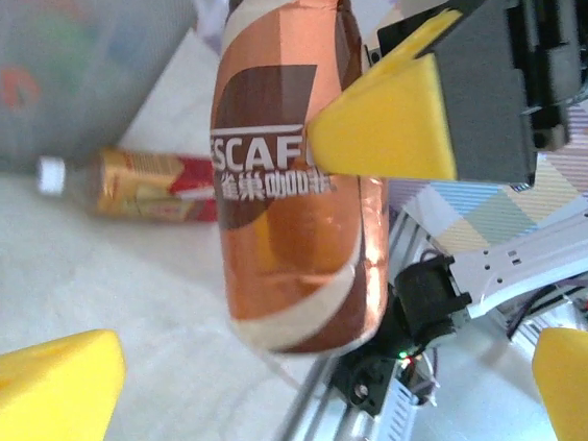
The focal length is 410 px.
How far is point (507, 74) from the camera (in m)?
0.114
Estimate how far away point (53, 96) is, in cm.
32.1
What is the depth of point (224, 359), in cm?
39.6
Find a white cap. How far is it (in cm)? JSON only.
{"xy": [51, 168], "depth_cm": 35.4}
